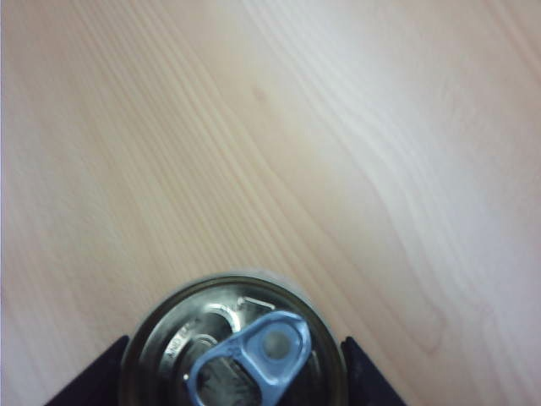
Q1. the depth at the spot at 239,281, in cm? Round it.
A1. ~10 centimetres

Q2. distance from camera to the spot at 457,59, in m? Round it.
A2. ~0.24 metres

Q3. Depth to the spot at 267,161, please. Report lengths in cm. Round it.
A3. ~22 centimetres

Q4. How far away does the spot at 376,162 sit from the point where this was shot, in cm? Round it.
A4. ~22 centimetres

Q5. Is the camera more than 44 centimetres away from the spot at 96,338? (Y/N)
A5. N

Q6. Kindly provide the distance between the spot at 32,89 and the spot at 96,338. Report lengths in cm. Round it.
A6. ~15 centimetres

